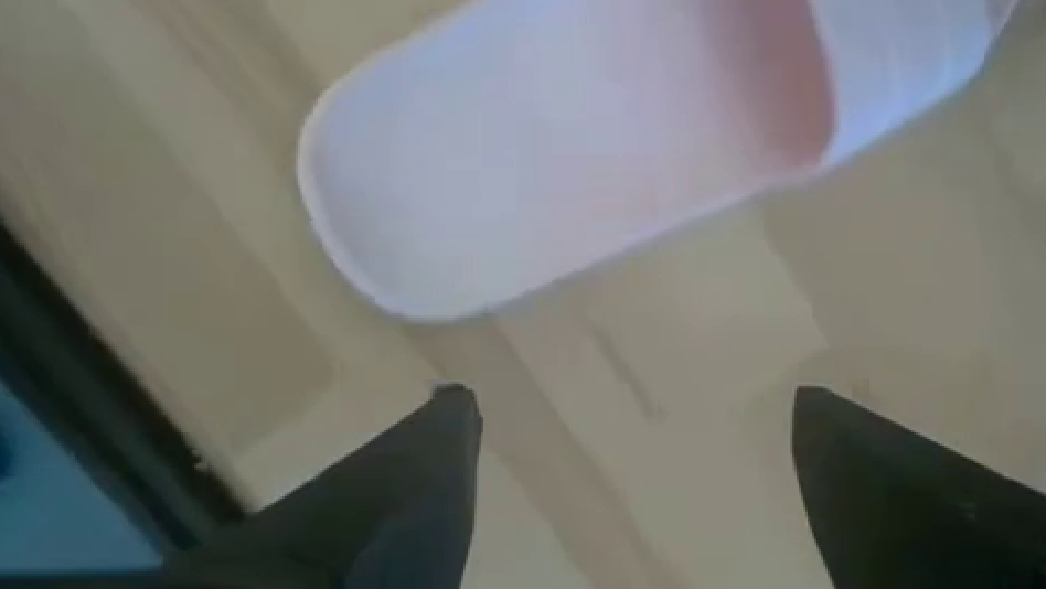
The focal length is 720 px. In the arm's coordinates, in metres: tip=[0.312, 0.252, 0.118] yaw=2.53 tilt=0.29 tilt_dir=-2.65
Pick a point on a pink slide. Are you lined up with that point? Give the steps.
Pink slide: at (658, 80)
Spot straight below the gripper: (568, 311)
Offset right in the picture: about 0.031 m
Offset up in the picture: about 0.076 m
Picture right, in the arm's axes = (cos(yaw), sin(yaw)) = (cos(2.53), sin(2.53)) = (-0.819, 0.574)
Picture up, in the arm's axes = (-sin(yaw), cos(yaw)) = (-0.574, -0.819)
Move = offset right * picture right + offset up * picture up = 0.031 * (-0.819, 0.574) + 0.076 * (-0.574, -0.819) = (-0.069, -0.044) m
Goal = tip + move = (0.312, 0.252) + (-0.069, -0.044) = (0.243, 0.208) m
Length of the move = sqrt((-0.069)^2 + (-0.044)^2) = 0.082 m
Lined up (within 0.02 m)? 0.082 >= 0.02, so no
